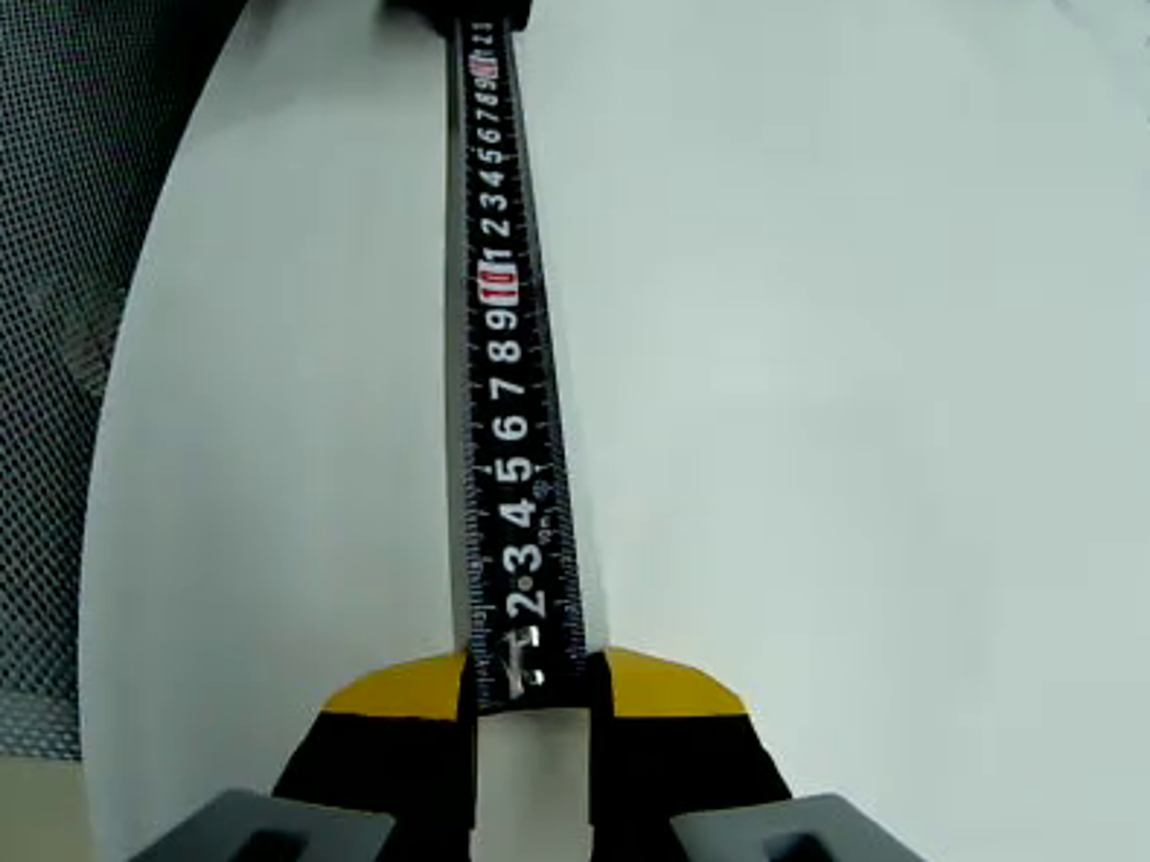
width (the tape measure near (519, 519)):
2 centimetres
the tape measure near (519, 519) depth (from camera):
12 centimetres
